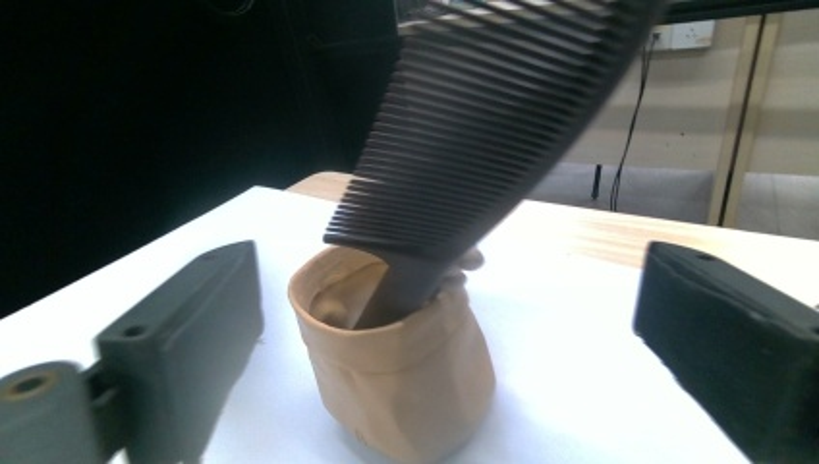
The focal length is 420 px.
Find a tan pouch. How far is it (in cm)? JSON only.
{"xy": [396, 372], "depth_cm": 15.4}
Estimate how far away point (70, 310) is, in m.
0.36
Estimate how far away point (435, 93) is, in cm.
9.9
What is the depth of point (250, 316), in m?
0.08
